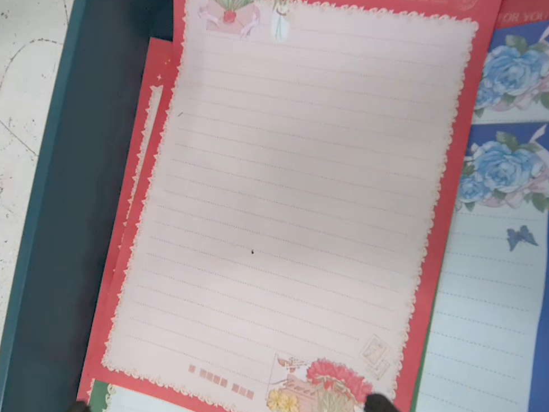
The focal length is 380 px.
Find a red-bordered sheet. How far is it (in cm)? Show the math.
Position in the image: (331, 0)
Opposite edges: (147, 151), (449, 221)
Size in the image = √((449 − 147)² + (221 − 151)²) = 310 px
True size ≈ 16.9 cm
Depth = focal length × true size / size in the image = 380 × 16.9 / 310 = 20.7 cm
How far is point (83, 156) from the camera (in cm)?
19.7
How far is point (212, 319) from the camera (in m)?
0.21
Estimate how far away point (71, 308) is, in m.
0.20
